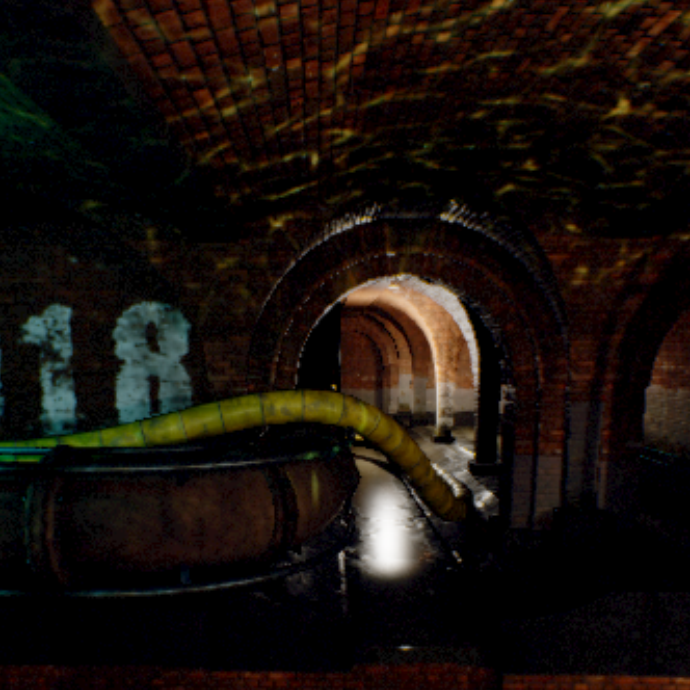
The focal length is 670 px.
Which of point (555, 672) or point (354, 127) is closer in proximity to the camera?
point (354, 127)

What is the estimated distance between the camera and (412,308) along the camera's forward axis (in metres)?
19.4

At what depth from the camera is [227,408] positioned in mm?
7830

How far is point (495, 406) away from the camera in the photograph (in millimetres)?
14857

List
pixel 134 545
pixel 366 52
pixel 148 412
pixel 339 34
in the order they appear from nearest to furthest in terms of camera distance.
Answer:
pixel 339 34, pixel 366 52, pixel 134 545, pixel 148 412

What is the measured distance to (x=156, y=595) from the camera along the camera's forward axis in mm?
5247

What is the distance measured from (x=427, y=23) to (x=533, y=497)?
7.12 m

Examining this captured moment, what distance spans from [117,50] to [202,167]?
221 cm

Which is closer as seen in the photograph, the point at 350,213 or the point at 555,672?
the point at 555,672

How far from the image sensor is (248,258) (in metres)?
8.69

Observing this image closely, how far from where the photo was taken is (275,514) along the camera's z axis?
5872mm

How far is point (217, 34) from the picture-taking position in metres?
3.74

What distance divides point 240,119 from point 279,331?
469 cm

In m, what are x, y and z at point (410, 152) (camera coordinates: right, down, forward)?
(0.58, -1.71, 6.66)

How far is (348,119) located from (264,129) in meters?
0.67

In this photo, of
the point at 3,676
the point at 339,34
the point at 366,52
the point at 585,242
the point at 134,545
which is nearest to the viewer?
the point at 339,34

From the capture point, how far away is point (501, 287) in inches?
377

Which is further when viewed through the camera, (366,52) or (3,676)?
(3,676)

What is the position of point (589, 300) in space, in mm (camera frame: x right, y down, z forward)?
(3171, -491, 9235)

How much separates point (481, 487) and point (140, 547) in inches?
367

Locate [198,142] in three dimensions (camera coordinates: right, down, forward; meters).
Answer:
(-1.10, -1.44, 5.18)

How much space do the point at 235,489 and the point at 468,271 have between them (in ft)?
17.3

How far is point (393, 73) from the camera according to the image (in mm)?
4820
